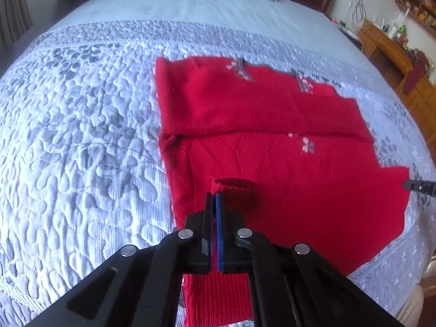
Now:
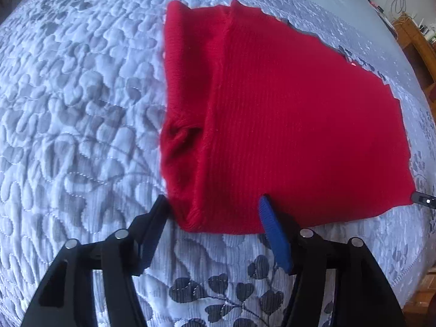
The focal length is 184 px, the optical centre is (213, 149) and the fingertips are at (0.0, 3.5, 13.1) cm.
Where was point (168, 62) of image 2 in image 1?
[160, 99]
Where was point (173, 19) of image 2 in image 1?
[160, 71]
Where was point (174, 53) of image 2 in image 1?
[163, 94]
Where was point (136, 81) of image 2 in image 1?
[140, 112]
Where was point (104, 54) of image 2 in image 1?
[117, 95]
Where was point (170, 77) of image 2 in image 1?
[162, 108]
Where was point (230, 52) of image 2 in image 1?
[197, 89]
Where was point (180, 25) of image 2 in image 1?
[165, 75]
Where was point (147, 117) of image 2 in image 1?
[150, 132]
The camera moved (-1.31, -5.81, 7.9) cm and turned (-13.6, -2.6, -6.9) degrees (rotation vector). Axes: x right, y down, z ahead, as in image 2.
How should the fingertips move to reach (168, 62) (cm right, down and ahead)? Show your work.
Same point in image 1: (160, 99)
Lens distortion: too large to triangulate
Depth ~ 14.0 cm
Right of the camera ~ -3.8 cm
Down from the camera ~ -7.4 cm
Offset = (right, down, depth) - fingertips = (-3.8, -7.4, 14.0) - (0.0, 3.5, 13.1) = (-3.8, -10.9, 0.9) cm
Would the fingertips close on that exact spot? no
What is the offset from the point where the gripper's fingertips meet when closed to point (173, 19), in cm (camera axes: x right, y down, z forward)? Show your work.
Same point in image 1: (160, 71)
Lens distortion: too large to triangulate
Depth ~ 14.7 cm
Right of the camera ~ -4.0 cm
Down from the camera ~ -12.9 cm
Offset = (right, down, depth) - fingertips = (-4.0, -12.9, 14.7) - (0.0, 3.5, 13.1) = (-4.0, -16.4, 1.6) cm
Would the fingertips close on that exact spot? no
